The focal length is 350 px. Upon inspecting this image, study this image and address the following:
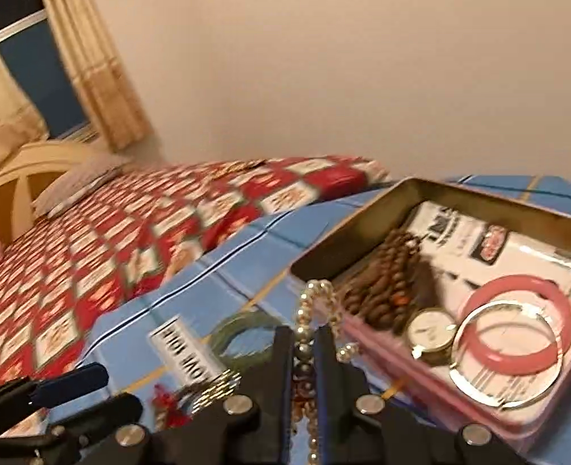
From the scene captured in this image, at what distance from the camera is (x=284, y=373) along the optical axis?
92 millimetres

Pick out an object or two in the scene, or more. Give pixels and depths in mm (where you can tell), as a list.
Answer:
- pink bangle (513, 325)
- pink tin (530, 424): 94 mm
- red patterned cover (173, 214)
- silver hoop (508, 396)
- watch (431, 331): 192 mm

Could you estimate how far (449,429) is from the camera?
0.473 feet

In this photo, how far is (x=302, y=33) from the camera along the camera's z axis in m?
1.385

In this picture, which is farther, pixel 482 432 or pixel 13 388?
pixel 13 388

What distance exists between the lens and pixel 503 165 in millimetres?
1106

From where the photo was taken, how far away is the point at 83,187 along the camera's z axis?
1613 millimetres

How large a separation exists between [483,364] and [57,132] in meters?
2.369

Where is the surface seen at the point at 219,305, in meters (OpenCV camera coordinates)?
(-0.061, 0.067, 0.312)

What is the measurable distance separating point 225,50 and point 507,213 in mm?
1935

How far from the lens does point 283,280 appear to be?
310mm

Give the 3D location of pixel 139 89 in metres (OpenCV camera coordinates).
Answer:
(-0.976, -0.961, 2.050)

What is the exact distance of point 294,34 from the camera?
141.5cm

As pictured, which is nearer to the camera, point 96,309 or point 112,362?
point 112,362

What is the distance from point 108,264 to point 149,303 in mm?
251

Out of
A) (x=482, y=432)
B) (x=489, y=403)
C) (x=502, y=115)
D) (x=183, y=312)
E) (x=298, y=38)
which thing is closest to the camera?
(x=482, y=432)

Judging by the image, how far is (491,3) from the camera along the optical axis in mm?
788

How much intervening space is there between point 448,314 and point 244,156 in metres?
2.177
